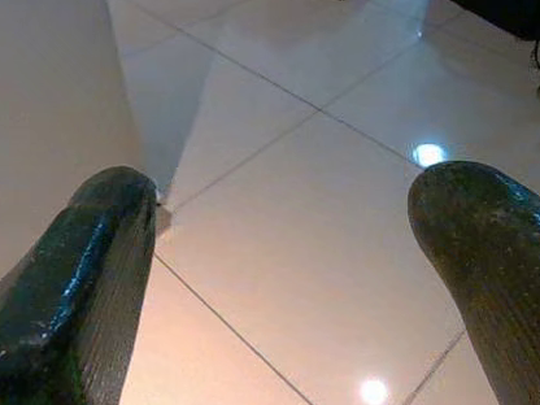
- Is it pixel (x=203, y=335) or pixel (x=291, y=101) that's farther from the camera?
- pixel (x=291, y=101)
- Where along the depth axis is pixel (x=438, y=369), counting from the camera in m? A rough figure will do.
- approximately 0.81 m
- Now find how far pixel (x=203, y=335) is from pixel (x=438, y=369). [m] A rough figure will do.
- approximately 0.36 m
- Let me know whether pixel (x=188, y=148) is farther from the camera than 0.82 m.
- yes
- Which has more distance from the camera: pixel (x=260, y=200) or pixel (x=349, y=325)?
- pixel (x=260, y=200)
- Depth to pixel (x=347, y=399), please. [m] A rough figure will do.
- approximately 0.78 m
